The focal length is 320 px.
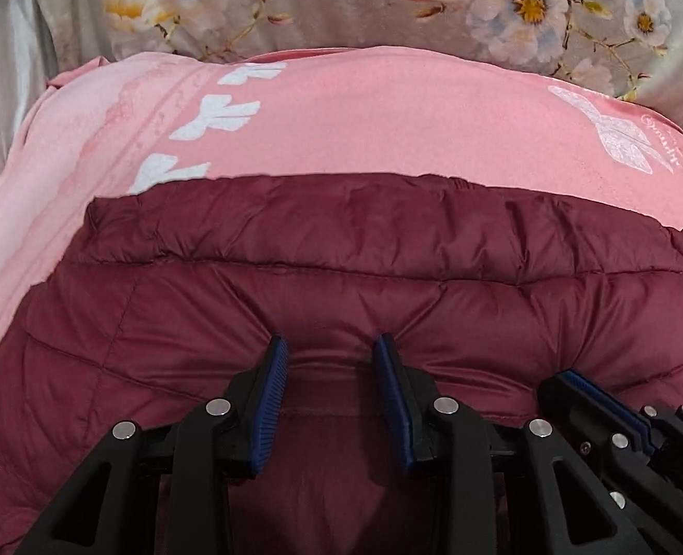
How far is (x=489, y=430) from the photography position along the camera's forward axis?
0.072 meters

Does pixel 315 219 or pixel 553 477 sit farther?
pixel 315 219

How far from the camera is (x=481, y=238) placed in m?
0.137

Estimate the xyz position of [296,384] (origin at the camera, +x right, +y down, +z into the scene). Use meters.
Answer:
(-0.016, 0.040, 0.115)

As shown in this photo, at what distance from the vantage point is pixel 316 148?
11.13 inches

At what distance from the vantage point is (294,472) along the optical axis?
3.66 inches

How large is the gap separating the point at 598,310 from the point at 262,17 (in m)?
0.600

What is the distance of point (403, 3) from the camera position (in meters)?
0.372

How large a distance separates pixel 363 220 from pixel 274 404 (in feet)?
0.298

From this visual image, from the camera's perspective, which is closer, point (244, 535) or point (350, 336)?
point (244, 535)

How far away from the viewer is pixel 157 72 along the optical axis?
0.366m

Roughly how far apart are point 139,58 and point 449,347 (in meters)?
0.653

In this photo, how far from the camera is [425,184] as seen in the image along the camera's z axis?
0.165 meters

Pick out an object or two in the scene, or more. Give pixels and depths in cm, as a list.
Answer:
- dark red quilted puffer jacket (331,272): 13.4 cm
- pink blanket (382,116): 32.2 cm

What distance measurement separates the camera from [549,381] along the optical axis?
10.6 centimetres

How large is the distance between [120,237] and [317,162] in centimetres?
17.7

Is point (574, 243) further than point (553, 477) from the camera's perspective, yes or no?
Yes

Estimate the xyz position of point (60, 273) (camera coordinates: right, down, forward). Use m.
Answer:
(-0.167, -0.001, 0.137)
